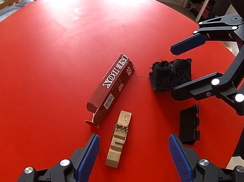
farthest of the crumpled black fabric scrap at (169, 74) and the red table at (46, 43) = the red table
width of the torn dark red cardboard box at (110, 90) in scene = 2.6 cm
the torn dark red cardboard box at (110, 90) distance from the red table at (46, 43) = 16.6 cm
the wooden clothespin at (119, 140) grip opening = 1.3 cm
